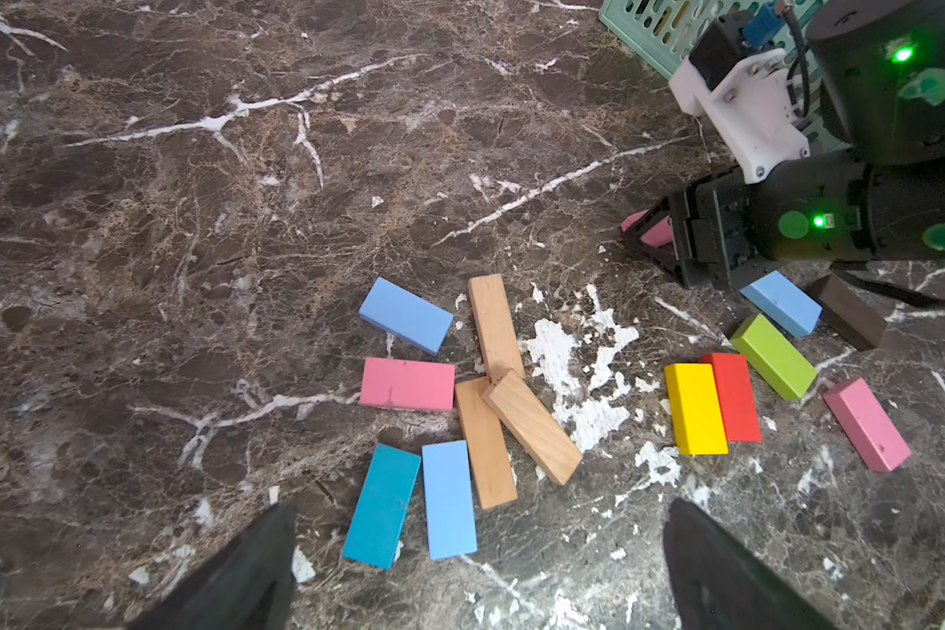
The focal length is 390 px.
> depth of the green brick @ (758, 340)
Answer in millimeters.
306 mm.
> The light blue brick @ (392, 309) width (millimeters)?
30 mm.
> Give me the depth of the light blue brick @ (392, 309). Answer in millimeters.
273 mm.
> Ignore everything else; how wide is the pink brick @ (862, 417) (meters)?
0.034 m.
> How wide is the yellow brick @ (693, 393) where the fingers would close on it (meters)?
0.035 m.
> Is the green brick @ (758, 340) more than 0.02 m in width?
Yes.
